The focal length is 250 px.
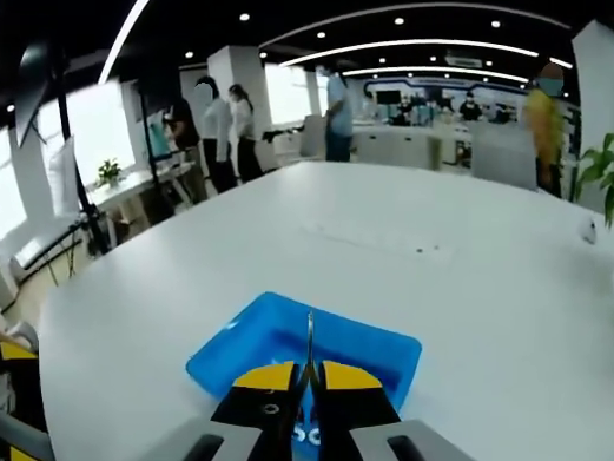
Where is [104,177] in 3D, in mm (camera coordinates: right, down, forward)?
(-2376, -656, 2163)

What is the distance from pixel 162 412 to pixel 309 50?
5.674 m

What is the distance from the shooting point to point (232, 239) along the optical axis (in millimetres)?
499

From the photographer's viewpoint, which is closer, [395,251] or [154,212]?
[395,251]

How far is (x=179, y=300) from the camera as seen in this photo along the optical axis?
13.27 inches

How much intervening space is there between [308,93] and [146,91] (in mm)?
5120

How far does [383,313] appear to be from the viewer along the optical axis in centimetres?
27.7

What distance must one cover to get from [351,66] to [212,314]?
652.9 cm

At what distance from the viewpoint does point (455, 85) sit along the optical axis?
13.142 feet

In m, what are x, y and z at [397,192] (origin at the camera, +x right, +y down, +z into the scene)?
(0.244, -0.103, 0.634)

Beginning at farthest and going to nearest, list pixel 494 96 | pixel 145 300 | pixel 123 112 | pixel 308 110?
pixel 308 110 → pixel 494 96 → pixel 123 112 → pixel 145 300

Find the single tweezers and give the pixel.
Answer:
[309,341]

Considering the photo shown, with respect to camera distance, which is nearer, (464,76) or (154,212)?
(154,212)

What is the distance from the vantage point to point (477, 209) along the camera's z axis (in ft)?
1.630

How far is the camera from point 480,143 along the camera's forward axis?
3.650ft

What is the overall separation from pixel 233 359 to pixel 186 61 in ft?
16.059

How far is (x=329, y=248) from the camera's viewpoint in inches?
16.73

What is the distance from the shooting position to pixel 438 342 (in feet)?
0.726
